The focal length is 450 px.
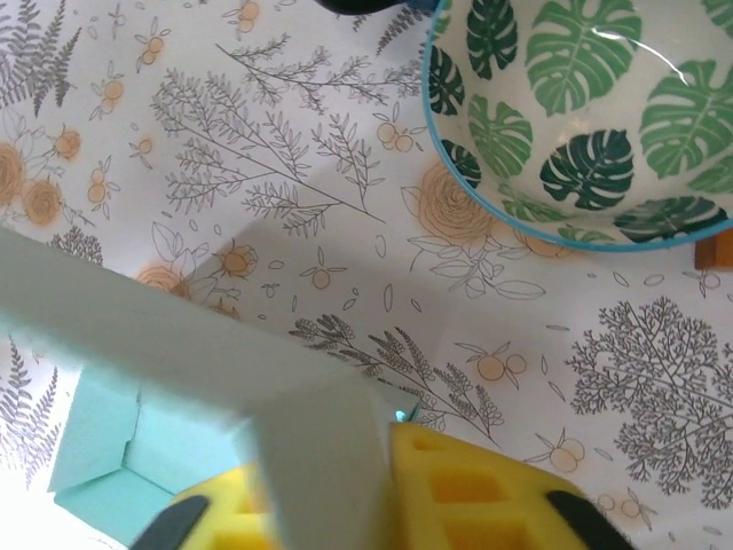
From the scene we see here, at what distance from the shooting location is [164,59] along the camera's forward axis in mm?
252

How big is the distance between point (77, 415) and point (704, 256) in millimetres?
287

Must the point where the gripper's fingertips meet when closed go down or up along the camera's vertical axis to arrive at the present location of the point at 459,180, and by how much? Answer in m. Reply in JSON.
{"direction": "up", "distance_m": 0.067}

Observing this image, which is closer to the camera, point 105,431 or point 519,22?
point 519,22

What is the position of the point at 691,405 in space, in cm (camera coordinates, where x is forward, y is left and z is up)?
(17.6, -12.8, -5.2)

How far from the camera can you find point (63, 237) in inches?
10.59

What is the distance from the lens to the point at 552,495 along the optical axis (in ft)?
0.204

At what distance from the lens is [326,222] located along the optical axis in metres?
0.222

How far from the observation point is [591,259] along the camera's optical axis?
18.8 cm

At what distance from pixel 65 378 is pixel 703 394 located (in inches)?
12.84

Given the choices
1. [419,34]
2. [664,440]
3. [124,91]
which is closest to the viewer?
[664,440]

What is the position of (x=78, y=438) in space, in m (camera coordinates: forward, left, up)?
(0.222, 0.147, -0.082)

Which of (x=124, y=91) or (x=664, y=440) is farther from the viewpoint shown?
(x=124, y=91)

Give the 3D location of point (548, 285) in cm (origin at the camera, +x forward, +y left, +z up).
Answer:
(19.3, -7.7, -0.5)

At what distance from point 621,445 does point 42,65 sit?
14.98 inches

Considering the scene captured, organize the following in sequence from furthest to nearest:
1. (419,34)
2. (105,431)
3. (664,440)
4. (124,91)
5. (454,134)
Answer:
(124,91) → (105,431) → (419,34) → (664,440) → (454,134)

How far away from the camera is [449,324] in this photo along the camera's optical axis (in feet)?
0.668

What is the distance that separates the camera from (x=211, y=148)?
9.50 inches

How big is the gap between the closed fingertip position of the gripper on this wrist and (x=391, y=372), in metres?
0.118

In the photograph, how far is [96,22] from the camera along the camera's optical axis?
267 millimetres

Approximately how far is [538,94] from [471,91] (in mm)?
33

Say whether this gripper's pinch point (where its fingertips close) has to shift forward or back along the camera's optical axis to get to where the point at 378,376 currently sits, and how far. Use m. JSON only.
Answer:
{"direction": "forward", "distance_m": 0.118}

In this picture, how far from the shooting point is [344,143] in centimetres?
22.1

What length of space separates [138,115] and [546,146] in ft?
0.730

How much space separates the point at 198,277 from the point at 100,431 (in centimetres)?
9.4

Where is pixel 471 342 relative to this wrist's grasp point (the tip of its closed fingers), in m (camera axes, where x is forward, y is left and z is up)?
(0.107, -0.044, 0.005)
